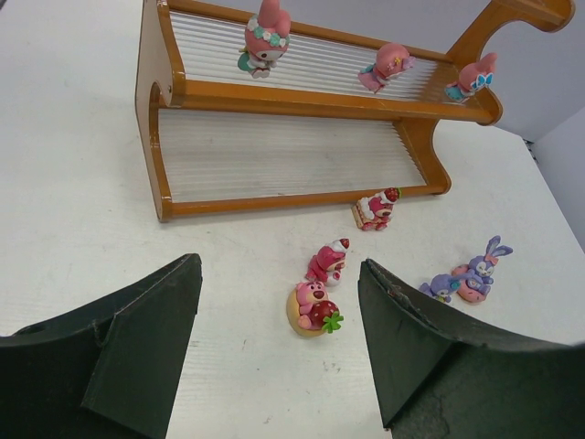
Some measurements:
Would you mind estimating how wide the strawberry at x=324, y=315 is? 32 millimeters
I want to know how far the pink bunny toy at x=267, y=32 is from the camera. 321 millimeters
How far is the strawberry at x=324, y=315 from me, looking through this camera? 379 millimeters
